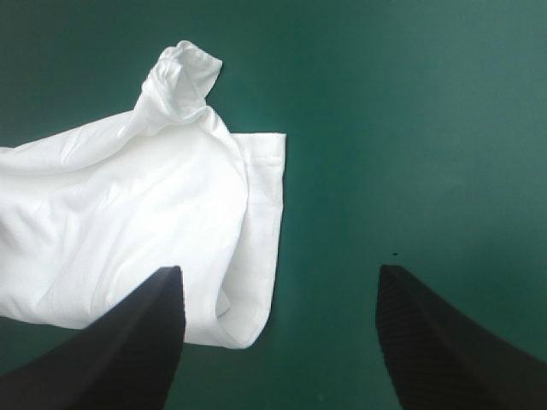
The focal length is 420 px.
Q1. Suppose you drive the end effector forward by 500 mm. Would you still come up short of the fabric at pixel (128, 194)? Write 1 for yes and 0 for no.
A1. 0

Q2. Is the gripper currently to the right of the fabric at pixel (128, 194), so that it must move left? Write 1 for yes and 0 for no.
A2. 1

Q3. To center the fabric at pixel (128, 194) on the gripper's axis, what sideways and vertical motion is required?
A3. left 111 mm / down 47 mm

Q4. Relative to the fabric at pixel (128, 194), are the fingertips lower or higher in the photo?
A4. lower

